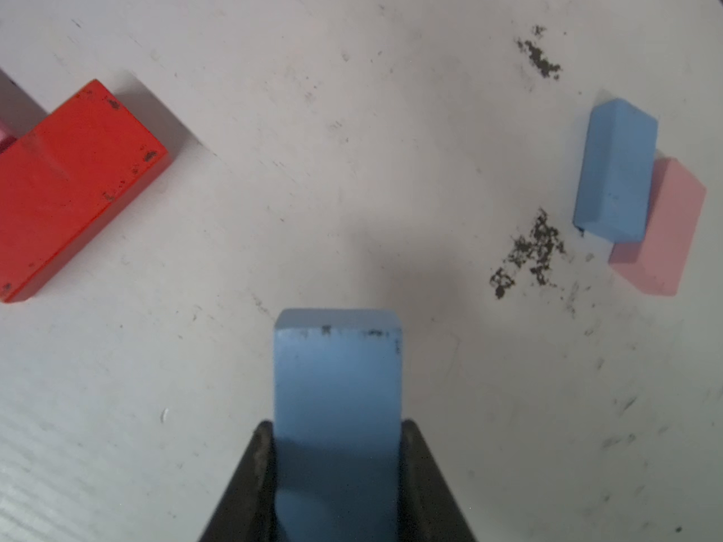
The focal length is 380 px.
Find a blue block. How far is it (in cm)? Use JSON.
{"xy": [334, 347], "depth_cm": 8.3}
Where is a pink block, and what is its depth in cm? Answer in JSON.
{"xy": [649, 263], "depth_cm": 18.3}
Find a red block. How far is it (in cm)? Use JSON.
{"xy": [38, 202], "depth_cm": 10.9}
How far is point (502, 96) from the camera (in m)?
0.18
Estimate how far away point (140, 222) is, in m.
0.13
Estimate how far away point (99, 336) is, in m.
0.12
